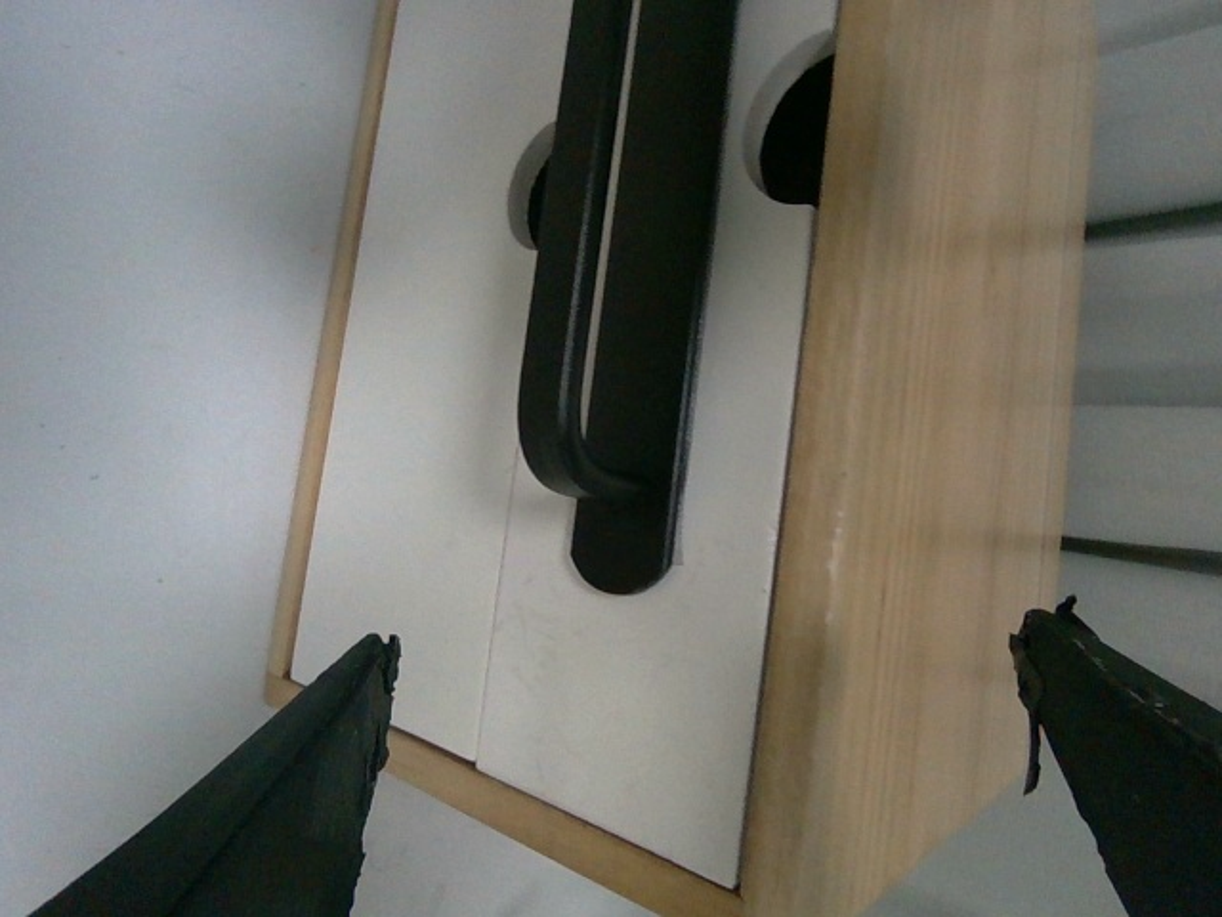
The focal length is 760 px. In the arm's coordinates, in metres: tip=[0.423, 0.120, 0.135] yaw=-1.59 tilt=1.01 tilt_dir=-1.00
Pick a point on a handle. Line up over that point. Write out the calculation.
Handle: at (631, 287)
Going straight down, the gripper lands at: (64, 516)
Offset right in the picture: about 0.053 m
Offset up in the picture: about 0.060 m
Picture right, in the arm's axes = (cos(yaw), sin(yaw)) = (cos(-1.59), sin(-1.59)) = (-0.019, -1.000)
Picture up, in the arm's axes = (-sin(yaw), cos(yaw)) = (1.000, -0.019)
Move = offset right * picture right + offset up * picture up = 0.053 * (-0.019, -1.000) + 0.060 * (1.000, -0.019) = (0.059, -0.054) m
Goal = tip + move = (0.423, 0.120) + (0.059, -0.054) = (0.482, 0.066) m
Distance to move = sqrt(0.059^2 + (-0.054)^2) = 0.080 m
Lined up already (within 0.02 m)? 0.080 >= 0.02, so no
